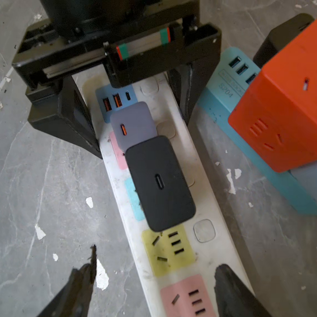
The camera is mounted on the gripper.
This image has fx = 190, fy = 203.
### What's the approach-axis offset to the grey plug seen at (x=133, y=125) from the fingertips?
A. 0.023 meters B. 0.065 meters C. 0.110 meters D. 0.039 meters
B

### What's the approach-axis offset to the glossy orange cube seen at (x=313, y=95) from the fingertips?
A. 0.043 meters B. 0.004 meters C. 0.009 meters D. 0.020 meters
A

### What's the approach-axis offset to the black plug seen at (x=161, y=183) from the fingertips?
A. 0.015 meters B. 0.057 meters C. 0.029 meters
C

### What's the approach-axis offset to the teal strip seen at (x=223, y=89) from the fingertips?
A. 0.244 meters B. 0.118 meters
B

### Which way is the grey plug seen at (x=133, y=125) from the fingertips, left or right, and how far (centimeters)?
1.3 centimeters to the left

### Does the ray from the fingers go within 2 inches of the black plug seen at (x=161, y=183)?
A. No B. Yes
B

